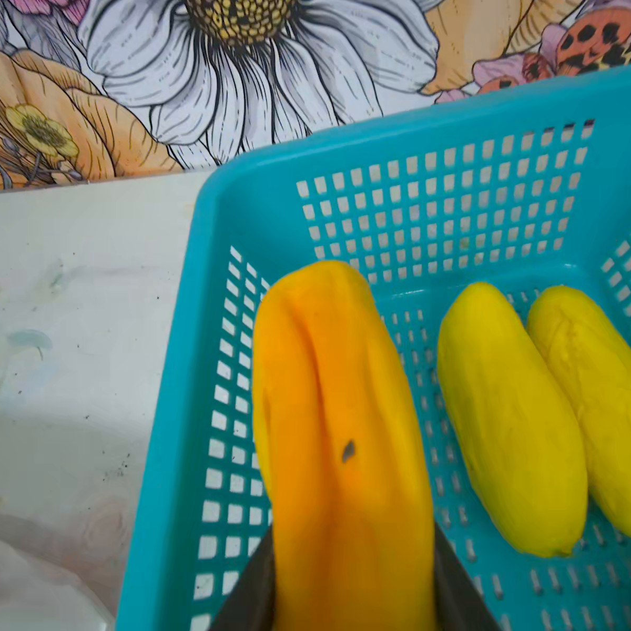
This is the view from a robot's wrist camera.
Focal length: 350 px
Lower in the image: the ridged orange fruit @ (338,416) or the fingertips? the fingertips
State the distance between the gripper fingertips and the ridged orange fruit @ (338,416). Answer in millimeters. 32
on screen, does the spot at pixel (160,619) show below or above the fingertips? below
